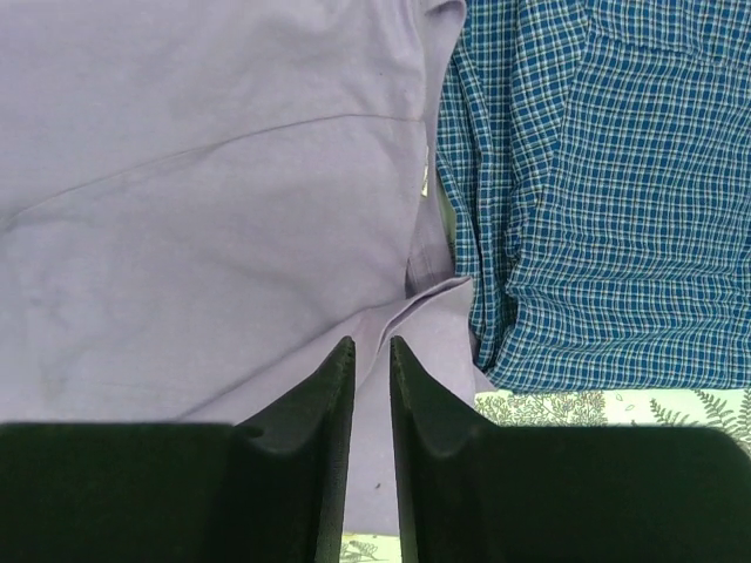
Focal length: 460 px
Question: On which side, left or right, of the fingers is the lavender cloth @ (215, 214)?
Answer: Left

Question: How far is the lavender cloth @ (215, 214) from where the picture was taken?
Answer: 0.243 meters

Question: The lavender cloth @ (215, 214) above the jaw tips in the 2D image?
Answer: Yes

